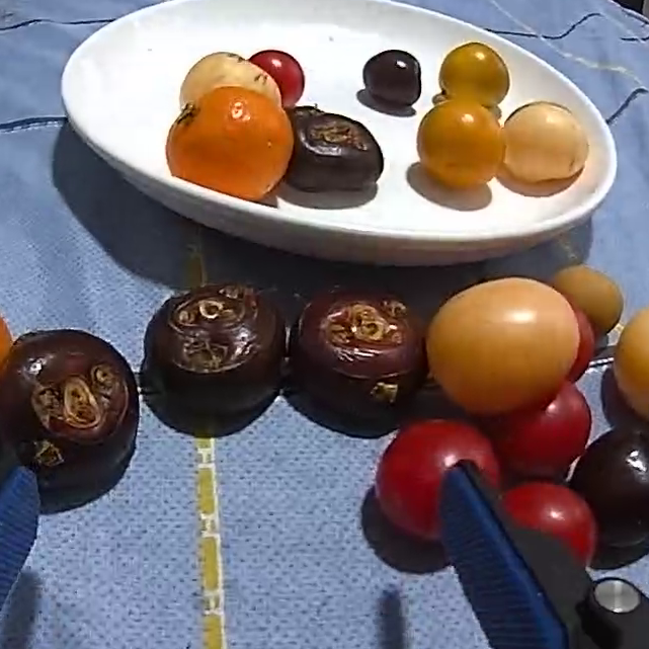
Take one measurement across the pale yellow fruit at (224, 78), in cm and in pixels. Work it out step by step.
True span: about 3.5 cm
Edge pixels: (184, 79), (270, 77)
Span in pixels = sqrt((270 - 184)^2 + (79 - 77)^2) = 86 px
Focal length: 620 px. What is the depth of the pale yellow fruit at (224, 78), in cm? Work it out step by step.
Depth = focal length * true span / span in pixels = 620 * 3.5 / 86 = 25.2 cm
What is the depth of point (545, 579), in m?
0.075
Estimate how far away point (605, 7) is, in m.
0.531
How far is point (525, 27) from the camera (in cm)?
47.4
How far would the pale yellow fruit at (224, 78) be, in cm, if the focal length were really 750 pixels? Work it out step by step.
Depth = focal length * true span / span in pixels = 750 * 3.5 / 86 = 30.5 cm
